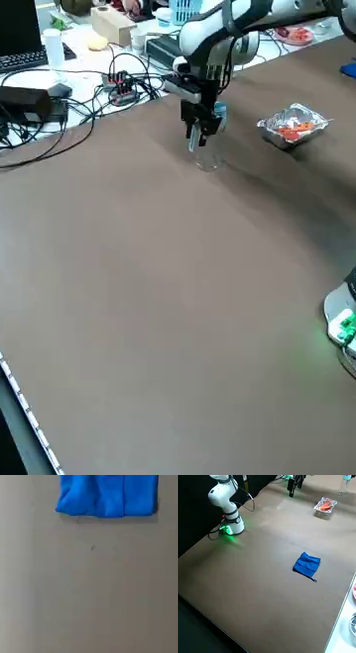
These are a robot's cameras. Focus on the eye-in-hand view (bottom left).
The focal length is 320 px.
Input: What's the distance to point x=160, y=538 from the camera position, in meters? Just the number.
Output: 0.585
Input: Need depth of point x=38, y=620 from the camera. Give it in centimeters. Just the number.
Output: 59.1
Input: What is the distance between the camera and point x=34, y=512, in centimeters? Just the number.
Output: 56.1
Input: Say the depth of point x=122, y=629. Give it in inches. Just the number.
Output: 23.8
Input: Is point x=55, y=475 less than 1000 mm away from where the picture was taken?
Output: Yes
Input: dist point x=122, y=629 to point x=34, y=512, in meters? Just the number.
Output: 0.274
